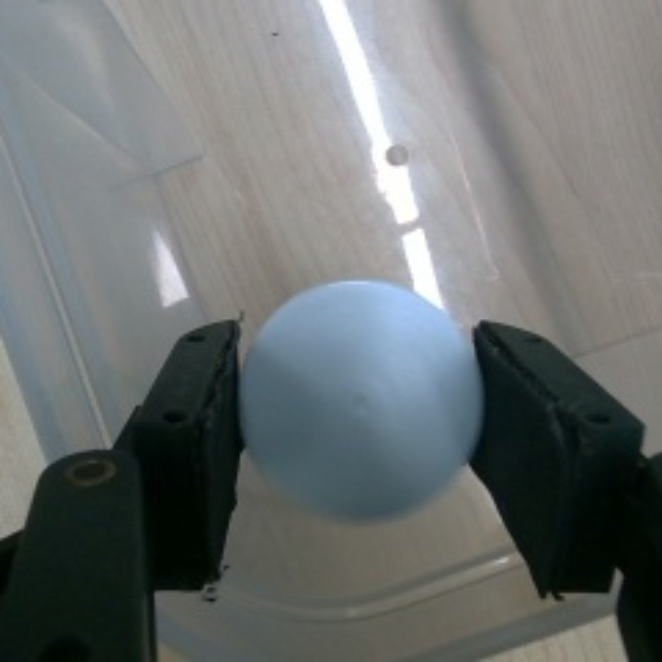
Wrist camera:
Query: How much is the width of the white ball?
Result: around 3.7 centimetres
